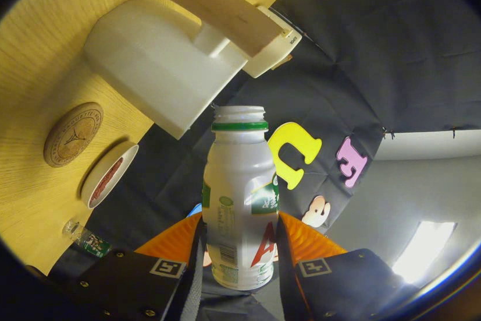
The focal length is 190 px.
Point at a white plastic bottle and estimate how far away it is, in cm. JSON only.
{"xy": [240, 179], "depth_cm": 10.2}
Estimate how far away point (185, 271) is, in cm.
6.4
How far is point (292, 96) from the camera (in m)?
0.803
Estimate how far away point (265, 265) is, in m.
0.111
